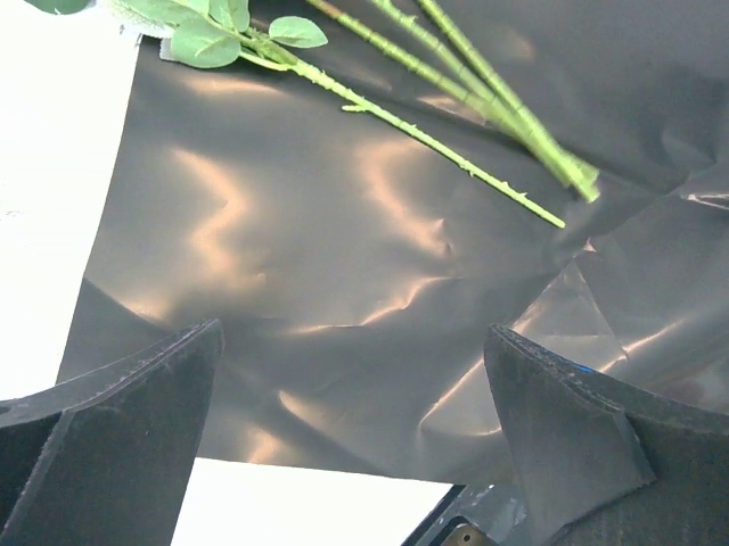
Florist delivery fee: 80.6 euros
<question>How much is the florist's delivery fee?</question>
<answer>The delivery fee is 80.6 euros.</answer>
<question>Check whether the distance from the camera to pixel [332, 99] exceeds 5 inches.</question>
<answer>yes</answer>
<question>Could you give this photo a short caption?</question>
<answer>Green stems on a shiny dark sheet</answer>
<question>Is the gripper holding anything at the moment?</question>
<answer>No, its jaws are open with nothing held between them.</answer>
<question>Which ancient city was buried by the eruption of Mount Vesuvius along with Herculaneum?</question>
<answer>Pompeii</answer>
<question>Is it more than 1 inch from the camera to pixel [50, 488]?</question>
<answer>yes</answer>
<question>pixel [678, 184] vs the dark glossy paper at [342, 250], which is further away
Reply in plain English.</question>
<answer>Between pixel [678, 184] and the dark glossy paper at [342, 250], the more distant from the lens is pixel [678, 184].</answer>
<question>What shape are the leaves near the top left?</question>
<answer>Oval</answer>
